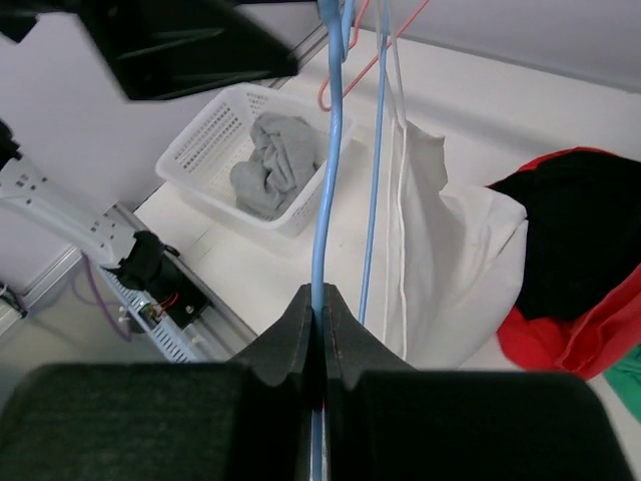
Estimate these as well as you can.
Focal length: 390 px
Where in the image can you see a grey garment?
(275, 165)
Distance of the spot at (372, 387) from the lens? A rough figure will do.
33 millimetres
Would you say the spot at (458, 104) sits under 1400 millimetres away from the camera? (Y/N)
Y
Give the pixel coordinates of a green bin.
I don't see any green bin in this image.
